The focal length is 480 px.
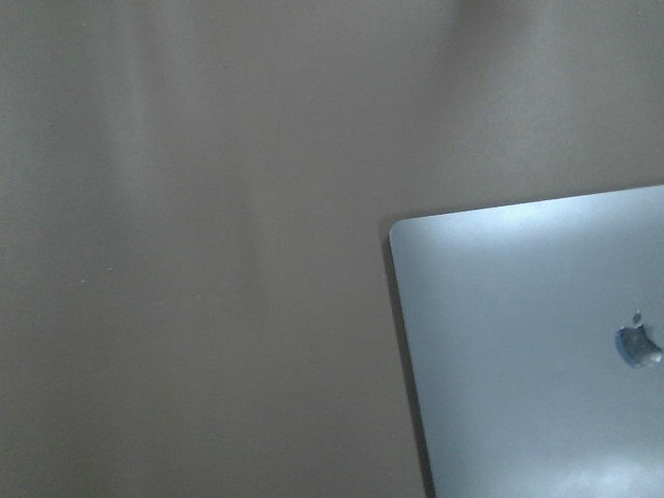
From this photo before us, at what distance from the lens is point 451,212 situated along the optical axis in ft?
1.223

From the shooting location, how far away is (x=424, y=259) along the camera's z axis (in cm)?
35.8

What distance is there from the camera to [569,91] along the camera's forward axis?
1.274 ft

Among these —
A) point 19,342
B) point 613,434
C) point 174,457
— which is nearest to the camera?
point 613,434

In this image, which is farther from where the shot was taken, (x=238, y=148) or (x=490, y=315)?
(x=238, y=148)

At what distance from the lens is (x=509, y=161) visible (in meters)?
0.379

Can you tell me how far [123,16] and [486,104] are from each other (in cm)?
32.8

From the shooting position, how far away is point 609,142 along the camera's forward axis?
0.377 m

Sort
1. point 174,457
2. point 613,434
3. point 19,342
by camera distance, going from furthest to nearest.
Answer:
point 19,342
point 174,457
point 613,434

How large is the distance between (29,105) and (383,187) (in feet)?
1.036

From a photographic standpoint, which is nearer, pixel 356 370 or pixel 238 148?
pixel 356 370

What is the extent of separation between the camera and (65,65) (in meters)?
0.425

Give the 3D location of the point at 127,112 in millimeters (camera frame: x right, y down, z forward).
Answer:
(-175, -119, 411)

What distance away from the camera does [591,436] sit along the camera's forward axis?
323 mm

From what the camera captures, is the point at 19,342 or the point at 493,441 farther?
the point at 19,342

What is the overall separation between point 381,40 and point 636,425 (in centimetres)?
34.9

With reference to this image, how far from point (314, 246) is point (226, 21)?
0.220 meters

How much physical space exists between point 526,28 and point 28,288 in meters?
0.459

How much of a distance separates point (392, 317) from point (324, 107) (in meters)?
0.181

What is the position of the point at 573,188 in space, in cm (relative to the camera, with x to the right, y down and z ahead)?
(18.5, -4.9, 37.1)

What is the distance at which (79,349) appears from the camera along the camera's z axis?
0.369 metres

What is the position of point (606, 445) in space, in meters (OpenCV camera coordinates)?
(0.183, 0.129, 0.321)

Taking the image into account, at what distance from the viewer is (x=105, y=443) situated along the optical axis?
1.157ft
